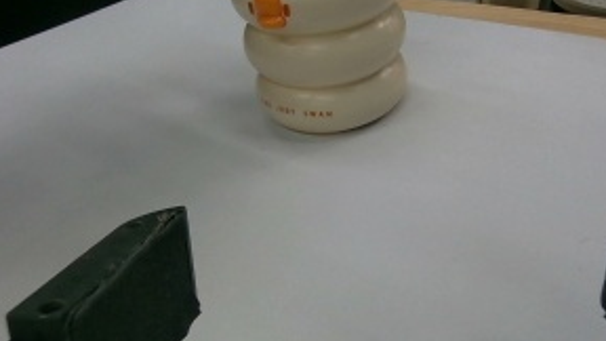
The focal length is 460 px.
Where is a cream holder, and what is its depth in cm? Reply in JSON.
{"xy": [320, 11], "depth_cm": 24.2}
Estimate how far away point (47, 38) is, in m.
0.50
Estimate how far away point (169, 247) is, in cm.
8.4
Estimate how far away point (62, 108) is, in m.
0.37
